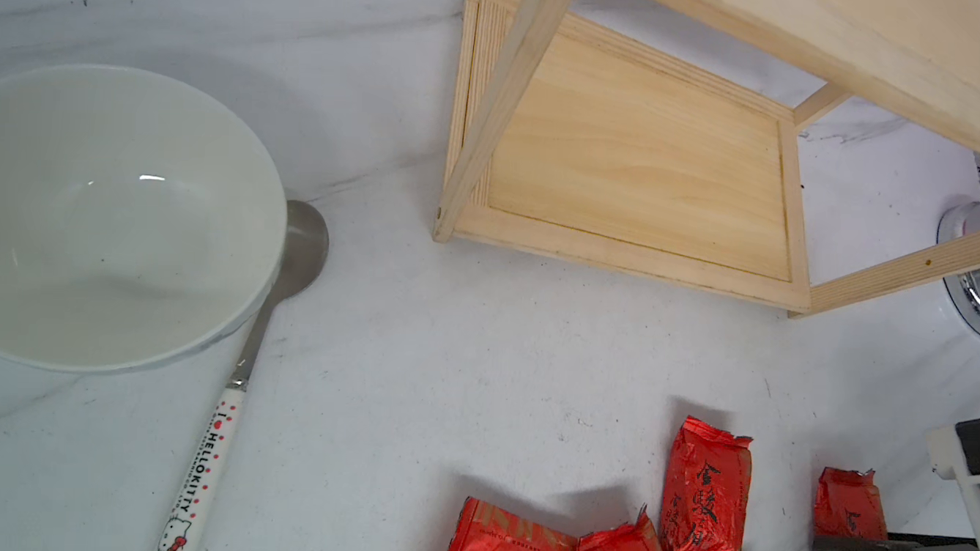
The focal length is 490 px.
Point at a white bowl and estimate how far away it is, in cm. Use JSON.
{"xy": [82, 212], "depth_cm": 23.1}
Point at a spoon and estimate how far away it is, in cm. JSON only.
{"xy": [212, 456], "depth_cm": 23.2}
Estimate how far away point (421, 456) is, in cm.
27.6
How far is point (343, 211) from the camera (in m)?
0.289
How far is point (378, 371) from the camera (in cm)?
27.7
